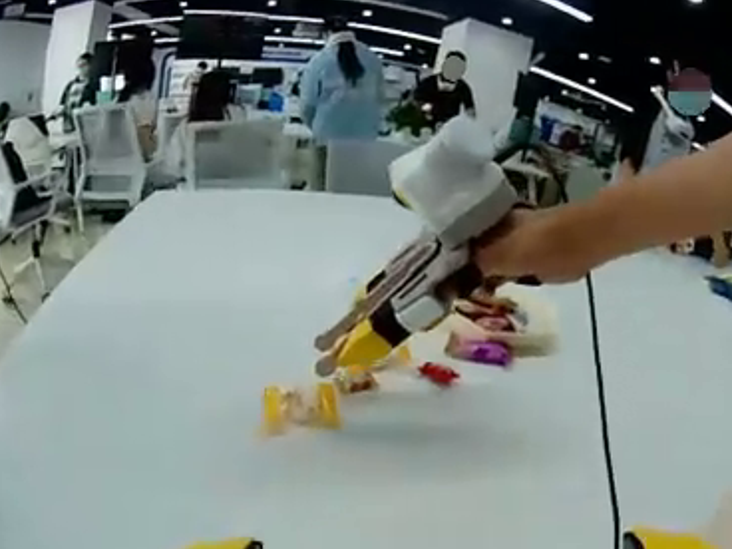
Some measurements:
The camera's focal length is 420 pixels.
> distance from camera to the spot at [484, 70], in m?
The depth of the spot at [484, 70] is 5.231 meters.
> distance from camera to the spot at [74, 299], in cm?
Along the camera's viewing axis, the spot at [74, 299] is 51.2 centimeters out.
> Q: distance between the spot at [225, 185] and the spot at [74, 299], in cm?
The actual distance between the spot at [225, 185] and the spot at [74, 299] is close to 150.0 centimeters.
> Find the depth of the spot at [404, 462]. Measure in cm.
The spot at [404, 462] sits 33.1 centimeters from the camera.
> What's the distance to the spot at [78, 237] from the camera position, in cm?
Measured from the camera, the spot at [78, 237] is 262.1 centimeters away.
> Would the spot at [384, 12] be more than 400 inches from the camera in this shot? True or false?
False.
